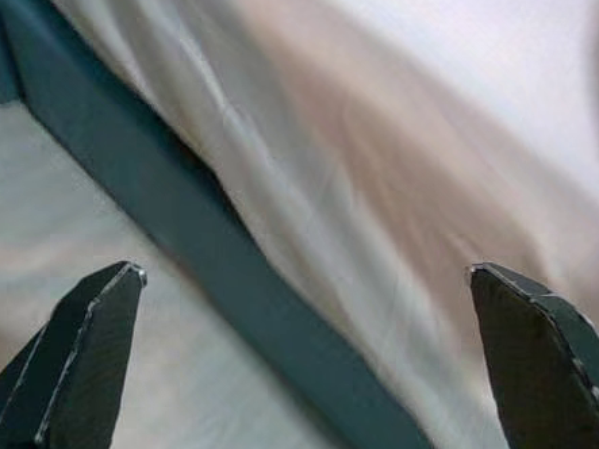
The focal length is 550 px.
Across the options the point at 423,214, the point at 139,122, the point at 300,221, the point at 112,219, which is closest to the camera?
the point at 423,214

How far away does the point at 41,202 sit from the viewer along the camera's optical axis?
0.736m

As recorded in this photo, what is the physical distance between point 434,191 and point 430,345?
0.112 m

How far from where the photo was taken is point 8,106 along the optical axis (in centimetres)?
78.7

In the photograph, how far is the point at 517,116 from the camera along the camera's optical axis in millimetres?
313

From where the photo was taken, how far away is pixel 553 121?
0.310 metres

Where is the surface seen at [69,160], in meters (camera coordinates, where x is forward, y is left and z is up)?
(0.772, 0.330, 0.092)

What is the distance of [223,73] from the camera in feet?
1.381

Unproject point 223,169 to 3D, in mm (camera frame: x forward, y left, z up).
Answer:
(469, 65, 47)

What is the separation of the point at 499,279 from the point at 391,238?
0.893 ft

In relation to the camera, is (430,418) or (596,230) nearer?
(596,230)

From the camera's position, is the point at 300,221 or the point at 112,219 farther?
the point at 112,219

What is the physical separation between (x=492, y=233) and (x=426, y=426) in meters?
0.175

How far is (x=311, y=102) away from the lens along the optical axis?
1.233 feet

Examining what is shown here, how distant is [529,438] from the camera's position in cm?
8.9

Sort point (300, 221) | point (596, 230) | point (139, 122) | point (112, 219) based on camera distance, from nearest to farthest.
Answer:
point (596, 230) → point (300, 221) → point (139, 122) → point (112, 219)

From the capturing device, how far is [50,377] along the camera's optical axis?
0.071 metres

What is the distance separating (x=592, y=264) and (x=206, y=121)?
11.92 inches

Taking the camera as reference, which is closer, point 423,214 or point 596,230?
point 596,230

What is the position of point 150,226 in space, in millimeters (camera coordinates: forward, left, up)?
(693, 189, -2)

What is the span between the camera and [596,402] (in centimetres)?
7.3

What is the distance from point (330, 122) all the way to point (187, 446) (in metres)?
0.370

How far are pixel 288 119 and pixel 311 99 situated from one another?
2.7 centimetres
